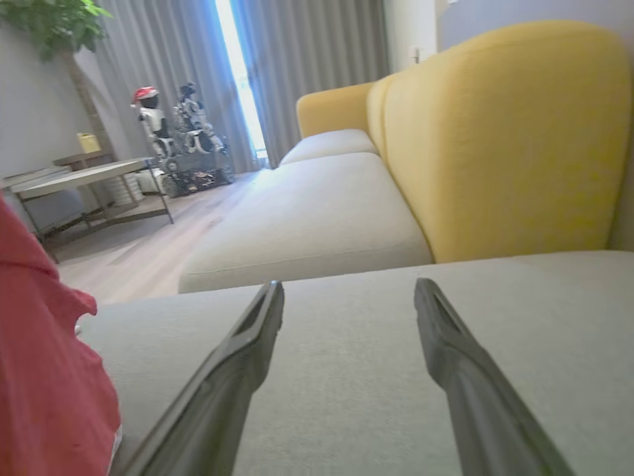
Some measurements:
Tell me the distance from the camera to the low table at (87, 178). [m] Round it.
2.1 metres
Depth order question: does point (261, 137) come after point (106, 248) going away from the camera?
yes
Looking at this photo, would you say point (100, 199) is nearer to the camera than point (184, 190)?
yes
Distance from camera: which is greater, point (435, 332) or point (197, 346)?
point (197, 346)
